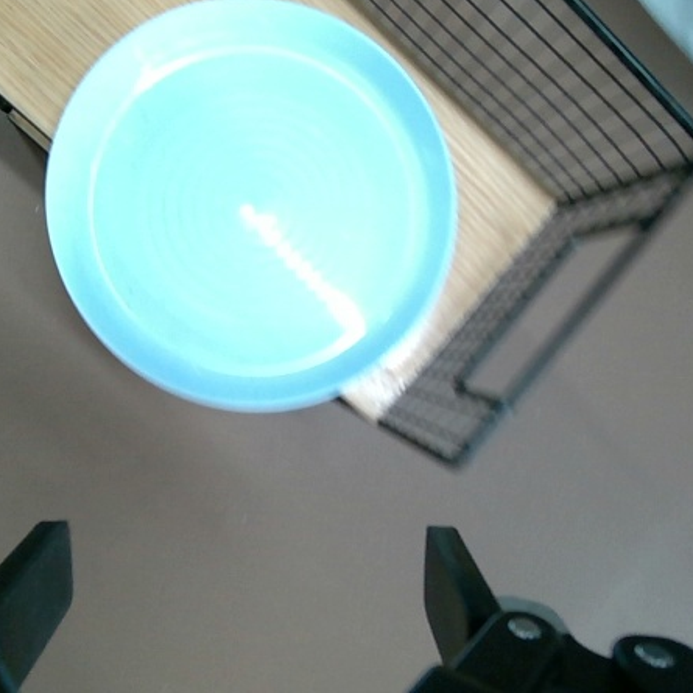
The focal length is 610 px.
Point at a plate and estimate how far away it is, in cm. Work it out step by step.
Location: (253, 182)
Edge pixels: (103, 57), (393, 346)
Span in the image = √((393 − 103)² + (346 − 57)²) = 409 px
True span ≈ 18.2 cm
Depth = focal length × true span ÷ span in the image = 610 × 18.2 ÷ 409 = 27.1 cm
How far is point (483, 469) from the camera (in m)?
0.475
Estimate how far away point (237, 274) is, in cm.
28.6
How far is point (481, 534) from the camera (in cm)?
47.5
